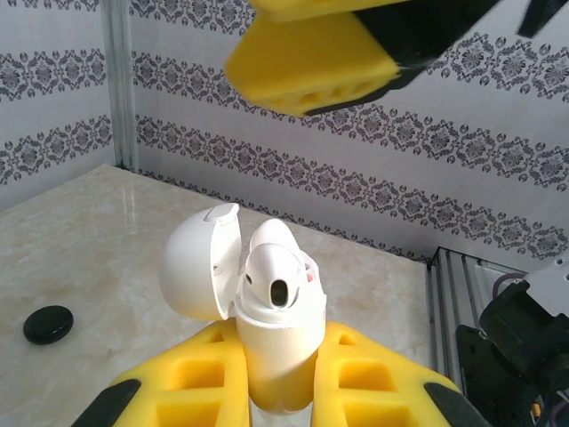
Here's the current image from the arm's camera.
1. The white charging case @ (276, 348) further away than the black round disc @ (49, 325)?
No.
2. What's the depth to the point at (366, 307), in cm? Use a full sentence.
The z-distance from the camera to the point at (366, 307) is 52.1 centimetres.
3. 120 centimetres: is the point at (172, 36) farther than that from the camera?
No.
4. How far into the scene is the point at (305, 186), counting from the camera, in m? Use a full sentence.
From where the picture was taken, the point at (305, 186) is about 0.730 metres away.
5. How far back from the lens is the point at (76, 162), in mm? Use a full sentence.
The distance between the lens and the point at (76, 162) is 720 millimetres.
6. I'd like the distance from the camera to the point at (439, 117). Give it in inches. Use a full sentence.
The distance between the lens and the point at (439, 117) is 23.1 inches.
